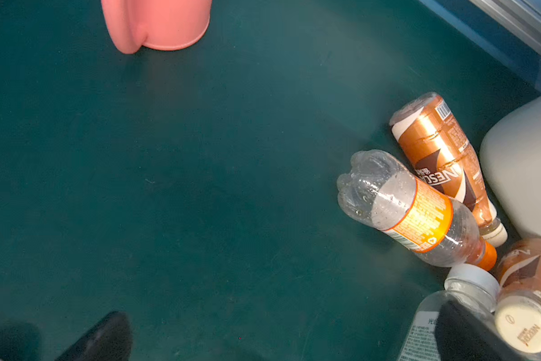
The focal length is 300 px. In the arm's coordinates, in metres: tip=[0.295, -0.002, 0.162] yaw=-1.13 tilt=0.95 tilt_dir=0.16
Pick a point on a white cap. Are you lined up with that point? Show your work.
White cap: pixel (523, 319)
Going straight down, the gripper lands at: (202, 303)
Gap right in the image ≈ 0.211 m
Gap up in the image ≈ -0.011 m
Image right, in the arm's axes = (cos(yaw), sin(yaw)) = (cos(-1.13), sin(-1.13)) = (0.427, -0.904)
Image up, in the arm's axes = (-sin(yaw), cos(yaw)) = (0.904, 0.427)
Move = gap right · image right + gap up · image up = 0.211 · (0.427, -0.904) + (-0.011) · (0.904, 0.427) = (0.080, -0.195) m
Target = tip + move = (0.295, -0.002) + (0.080, -0.195) = (0.375, -0.197) m
Distance to move = √(0.080² + (-0.195)²) = 0.211 m
Lined up (within 0.02 m)? 0.211 ≥ 0.02, so no
